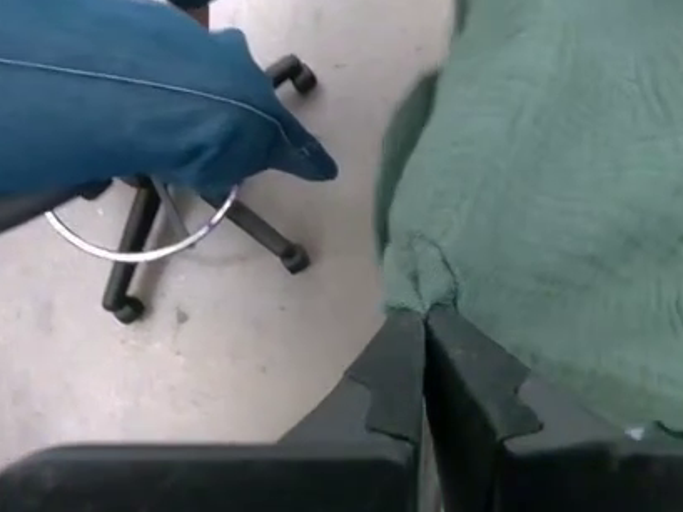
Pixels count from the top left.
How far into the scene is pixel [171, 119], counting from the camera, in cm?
Roughly 48.8 cm from the viewpoint.

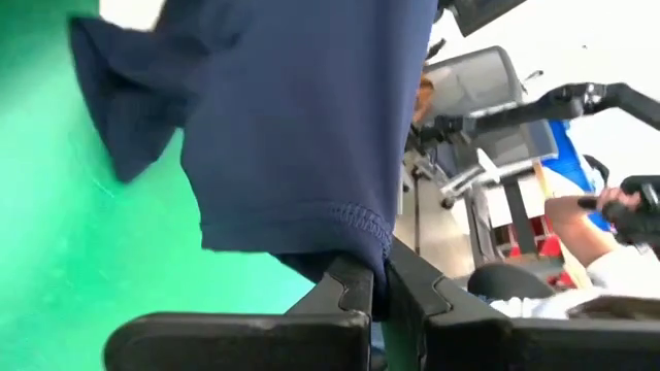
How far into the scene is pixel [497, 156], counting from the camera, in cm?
Roughly 216.2 cm from the viewpoint.

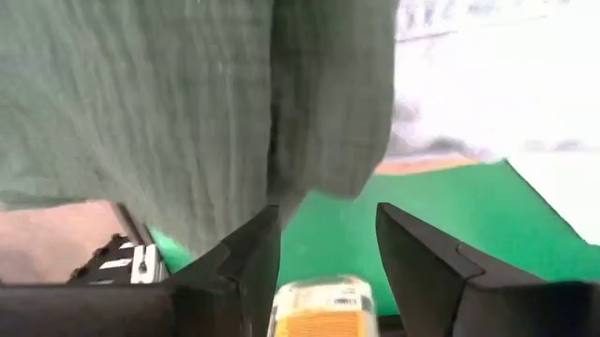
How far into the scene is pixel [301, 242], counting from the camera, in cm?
Roughly 25.0 cm from the viewpoint.

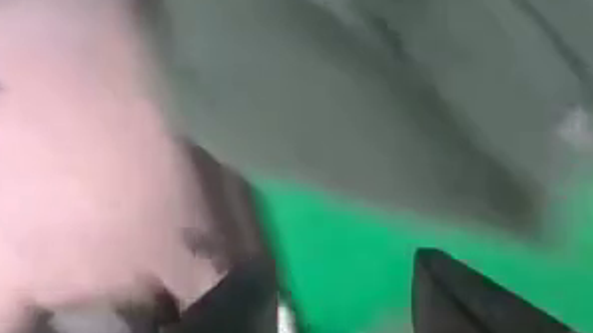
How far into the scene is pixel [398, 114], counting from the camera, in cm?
Roughly 23.3 cm from the viewpoint.

